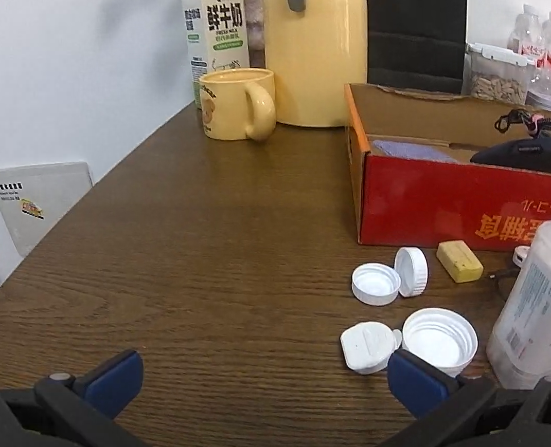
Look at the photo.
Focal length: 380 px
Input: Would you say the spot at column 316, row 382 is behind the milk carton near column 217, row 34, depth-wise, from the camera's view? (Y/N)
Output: N
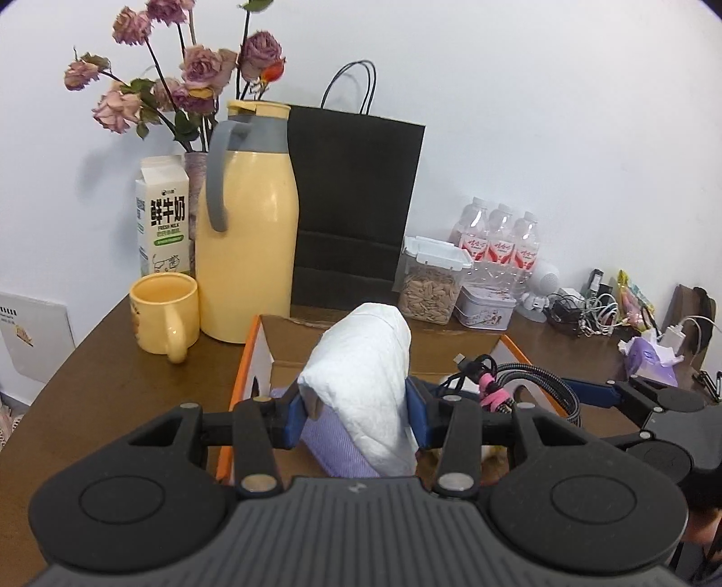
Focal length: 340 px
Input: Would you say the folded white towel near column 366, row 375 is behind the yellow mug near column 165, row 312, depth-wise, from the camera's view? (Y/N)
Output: N
